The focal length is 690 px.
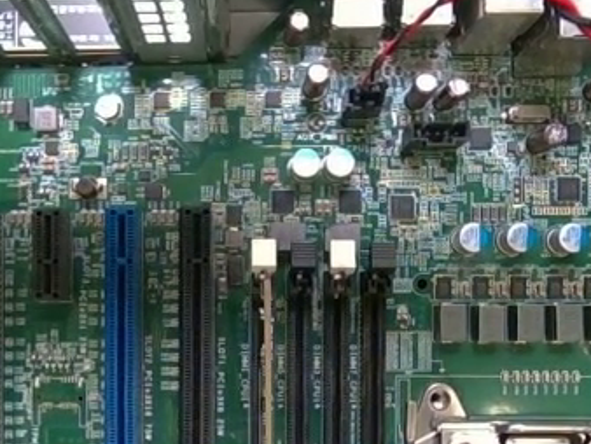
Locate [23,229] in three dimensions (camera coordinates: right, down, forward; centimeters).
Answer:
(-7.9, 0.2, 19.4)

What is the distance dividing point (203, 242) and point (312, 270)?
0.106 ft

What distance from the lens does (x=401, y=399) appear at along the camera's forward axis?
0.20 metres

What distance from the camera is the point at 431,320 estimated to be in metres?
0.20

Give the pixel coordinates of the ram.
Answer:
[268,404]

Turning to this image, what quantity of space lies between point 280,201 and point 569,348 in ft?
0.30

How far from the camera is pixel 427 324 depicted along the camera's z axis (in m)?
0.20

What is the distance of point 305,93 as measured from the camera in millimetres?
204

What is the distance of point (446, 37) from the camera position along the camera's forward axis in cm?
20.8

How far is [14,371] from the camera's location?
18.8cm

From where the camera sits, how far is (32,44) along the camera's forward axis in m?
0.19

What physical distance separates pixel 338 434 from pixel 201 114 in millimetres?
100

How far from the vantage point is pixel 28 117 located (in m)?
0.20

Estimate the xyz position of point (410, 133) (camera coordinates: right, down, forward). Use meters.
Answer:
(0.031, -0.024, 0.200)
